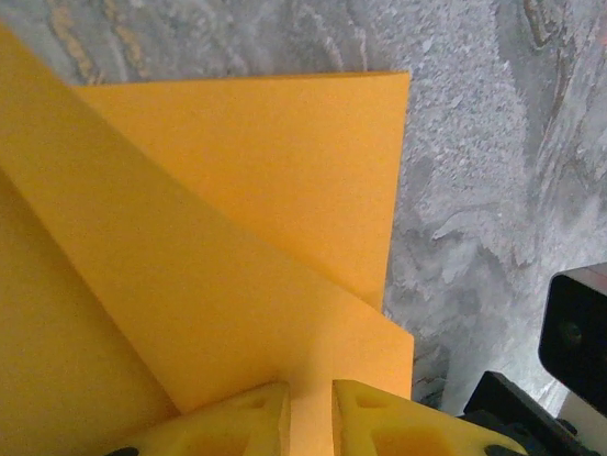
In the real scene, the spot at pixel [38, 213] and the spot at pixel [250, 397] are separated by 49 millimetres, point to point.
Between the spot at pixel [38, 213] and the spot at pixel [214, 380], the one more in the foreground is the spot at pixel [38, 213].
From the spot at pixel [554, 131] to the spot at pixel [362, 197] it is 138 millimetres.
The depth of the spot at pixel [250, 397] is 80 millimetres.
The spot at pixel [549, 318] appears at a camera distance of 160 millimetres.
